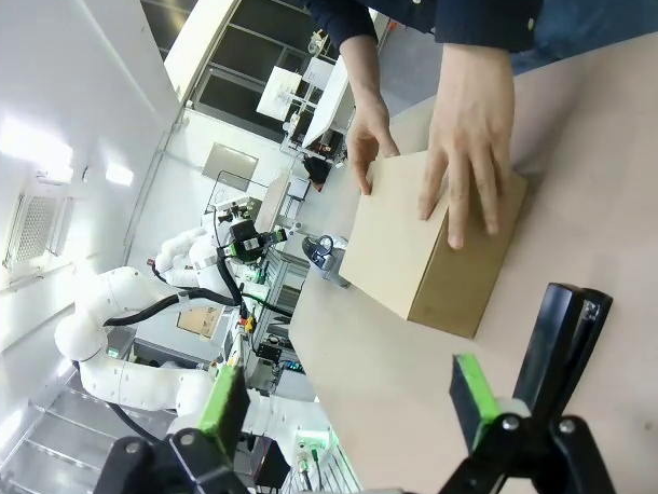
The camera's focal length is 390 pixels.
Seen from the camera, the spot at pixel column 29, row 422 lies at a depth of 8.5 feet.
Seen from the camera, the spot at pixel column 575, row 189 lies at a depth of 1.0 feet.
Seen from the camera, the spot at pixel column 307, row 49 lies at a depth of 19.0 feet.
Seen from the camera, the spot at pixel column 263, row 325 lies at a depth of 7.3 feet.
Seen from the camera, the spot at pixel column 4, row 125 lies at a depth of 5.3 feet.
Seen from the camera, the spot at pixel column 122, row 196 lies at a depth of 14.4 feet.
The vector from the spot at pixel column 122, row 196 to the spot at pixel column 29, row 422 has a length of 9.5 feet.
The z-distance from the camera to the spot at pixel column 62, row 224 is 9.0 feet.
